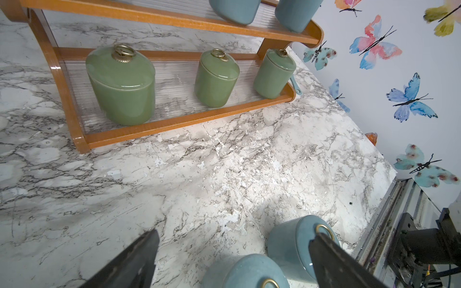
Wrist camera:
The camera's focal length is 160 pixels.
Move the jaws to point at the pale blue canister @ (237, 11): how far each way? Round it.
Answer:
Roughly 1 cm right and 14 cm up.
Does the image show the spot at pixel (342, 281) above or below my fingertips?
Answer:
The spot at pixel (342, 281) appears below the fingertips in the image.
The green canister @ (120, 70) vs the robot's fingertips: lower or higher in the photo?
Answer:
In the photo, the green canister @ (120, 70) appears higher than the robot's fingertips.
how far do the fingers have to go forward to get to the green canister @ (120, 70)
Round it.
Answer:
15 cm more.
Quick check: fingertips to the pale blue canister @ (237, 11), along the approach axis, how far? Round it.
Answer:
Still 21 cm.
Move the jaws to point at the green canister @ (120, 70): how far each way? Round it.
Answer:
Translate 13 cm left and 8 cm up.
